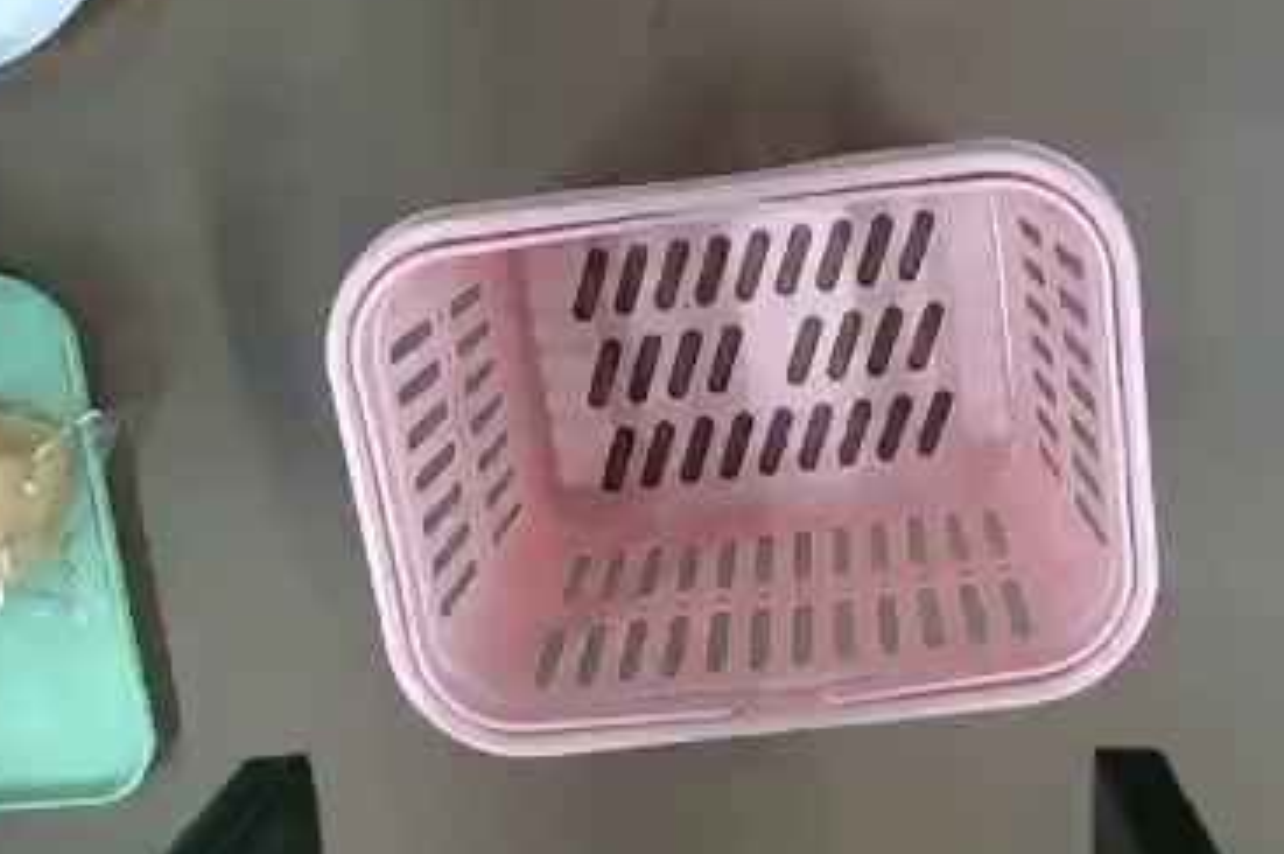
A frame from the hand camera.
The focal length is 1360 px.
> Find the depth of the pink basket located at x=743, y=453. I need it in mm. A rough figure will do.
About 625 millimeters
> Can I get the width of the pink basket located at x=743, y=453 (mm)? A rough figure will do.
About 273 millimeters
